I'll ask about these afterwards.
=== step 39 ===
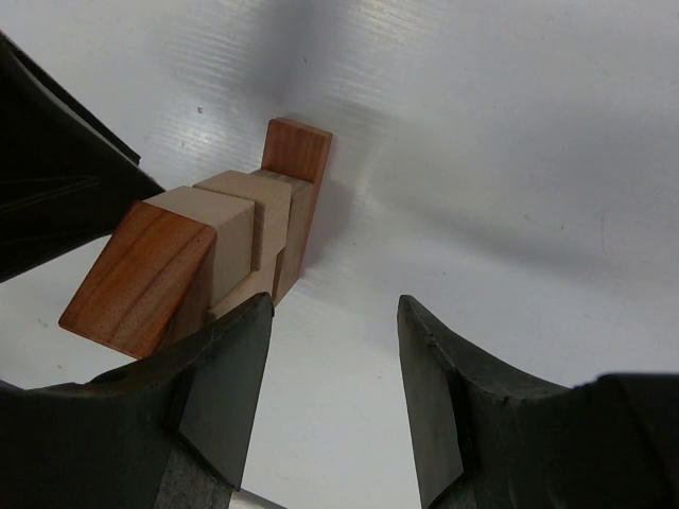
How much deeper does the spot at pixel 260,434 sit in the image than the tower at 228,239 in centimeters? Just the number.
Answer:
17.1
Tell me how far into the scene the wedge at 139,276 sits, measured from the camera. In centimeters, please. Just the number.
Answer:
12.1
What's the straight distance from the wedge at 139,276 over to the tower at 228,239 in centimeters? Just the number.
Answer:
3.0
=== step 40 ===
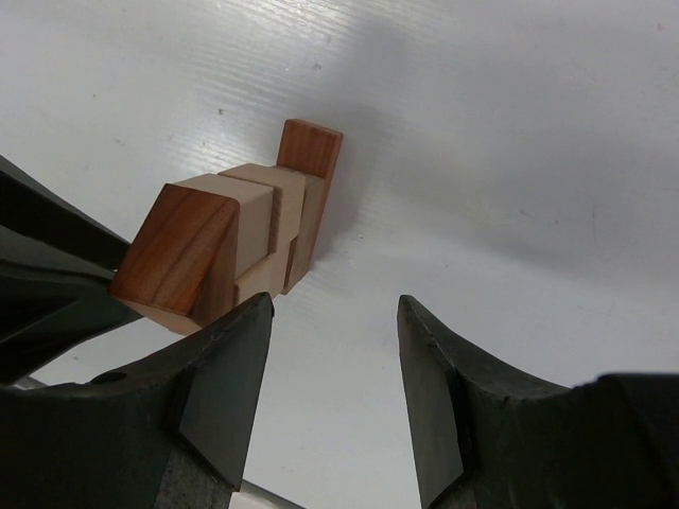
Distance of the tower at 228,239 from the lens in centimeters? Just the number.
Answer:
14.1
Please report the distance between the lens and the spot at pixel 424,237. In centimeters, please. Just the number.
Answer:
23.8
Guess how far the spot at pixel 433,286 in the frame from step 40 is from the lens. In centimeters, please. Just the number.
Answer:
24.7
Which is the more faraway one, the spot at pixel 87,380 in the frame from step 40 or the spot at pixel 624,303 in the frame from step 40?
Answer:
spot at pixel 87,380 in the frame from step 40
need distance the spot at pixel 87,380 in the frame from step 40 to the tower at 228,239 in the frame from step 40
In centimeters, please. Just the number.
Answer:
30.3
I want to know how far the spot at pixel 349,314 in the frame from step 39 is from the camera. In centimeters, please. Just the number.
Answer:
25.1
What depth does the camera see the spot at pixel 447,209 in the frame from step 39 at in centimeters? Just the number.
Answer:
21.4
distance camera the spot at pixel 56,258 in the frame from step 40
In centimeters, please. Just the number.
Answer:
11.6
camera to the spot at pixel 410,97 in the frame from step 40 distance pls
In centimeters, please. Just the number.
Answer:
21.5
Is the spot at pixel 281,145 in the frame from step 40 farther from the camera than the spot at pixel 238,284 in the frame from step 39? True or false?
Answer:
true
